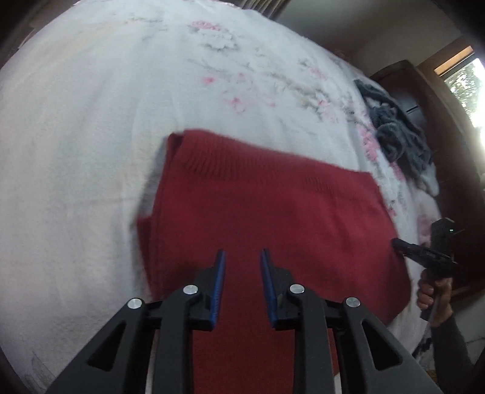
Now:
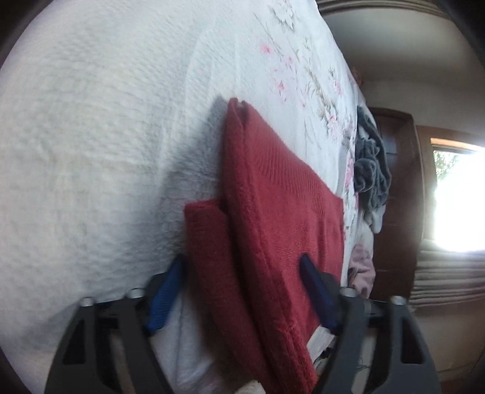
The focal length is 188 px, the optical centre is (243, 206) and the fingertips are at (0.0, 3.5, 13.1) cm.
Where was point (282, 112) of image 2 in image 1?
[243, 121]
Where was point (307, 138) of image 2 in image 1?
[288, 131]
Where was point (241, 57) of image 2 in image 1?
[181, 101]
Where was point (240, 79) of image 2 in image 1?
[183, 117]
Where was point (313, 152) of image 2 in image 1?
[303, 140]
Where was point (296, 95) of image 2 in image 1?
[258, 100]
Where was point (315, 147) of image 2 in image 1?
[305, 135]
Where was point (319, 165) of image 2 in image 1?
[318, 149]
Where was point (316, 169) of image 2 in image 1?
[313, 154]
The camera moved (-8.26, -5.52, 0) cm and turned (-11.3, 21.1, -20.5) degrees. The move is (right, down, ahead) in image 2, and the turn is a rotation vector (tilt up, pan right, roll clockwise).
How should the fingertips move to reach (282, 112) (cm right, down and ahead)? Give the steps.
Match in image 1: (243, 121)
Lens distortion: significant, but it mostly cancels in the depth
Corrected for the turn = (243, 121) rotated by (11.3, -21.1, 20.5) degrees = (211, 60)
Parallax in x = 211 - 282 = -71 px
Pixels from centre = 211 - 243 = -32 px
Depth = (focal length * move right - pixels from centre * move ahead) / parallax = (188 * (-8.26) - (-32) * 0) / (-71) = (-1552.88 - 0) / (-71) = -1552.88 / (-71) = 21.9 cm
Right of the camera ≈ 5.1 cm
Down from the camera ≈ -12.2 cm
Offset = (right, down, depth) - fingertips = (5.1, -12.2, 21.9) - (0.0, 3.5, 13.1) = (5.1, -15.7, 8.8) cm
Between the fingers? no
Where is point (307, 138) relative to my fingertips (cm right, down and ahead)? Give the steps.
Match in image 1: (288, 131)
Lens distortion: small
Corrected for the turn = (288, 131) rotated by (11.3, -21.1, 20.5) degrees = (251, 99)
Parallax in x = 251 - 307 = -56 px
Pixels from centre = 251 - 243 = 8 px
Depth = (focal length * move right - pixels from centre * move ahead) / parallax = (188 * (-8.26) - 8 * 0) / (-56) = (-1552.88 - 0) / (-56) = -1552.88 / (-56) = 27.7 cm
Right of the camera ≈ 10.4 cm
Down from the camera ≈ -11.0 cm
Offset = (right, down, depth) - fingertips = (10.4, -11.0, 27.7) - (0.0, 3.5, 13.1) = (10.4, -14.5, 14.6) cm
Between the fingers? no
